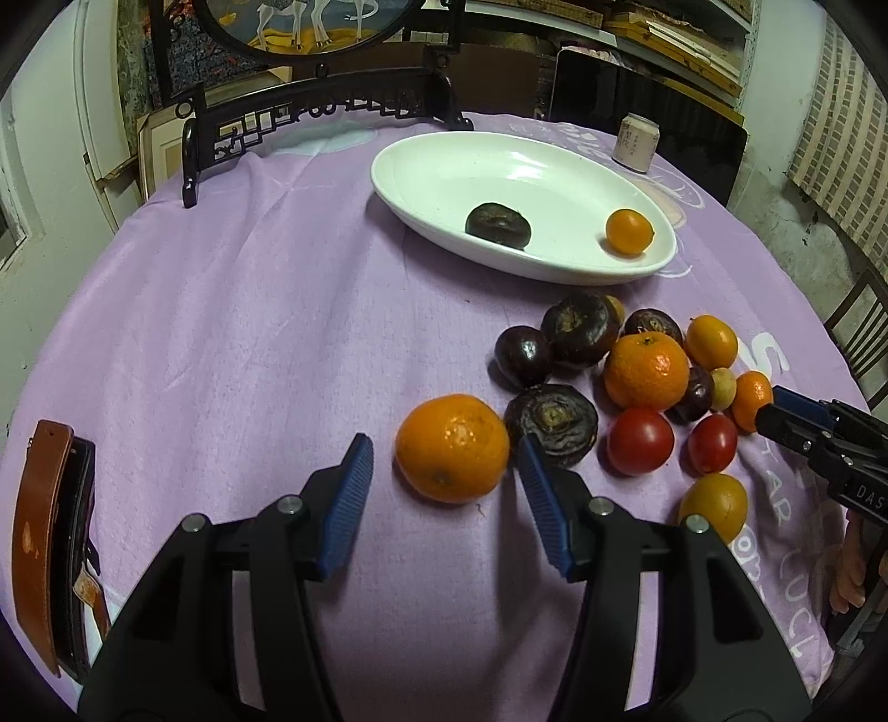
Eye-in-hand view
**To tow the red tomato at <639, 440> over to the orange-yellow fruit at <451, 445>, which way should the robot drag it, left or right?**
Left.

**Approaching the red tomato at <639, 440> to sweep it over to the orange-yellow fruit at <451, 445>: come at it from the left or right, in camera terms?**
Right.

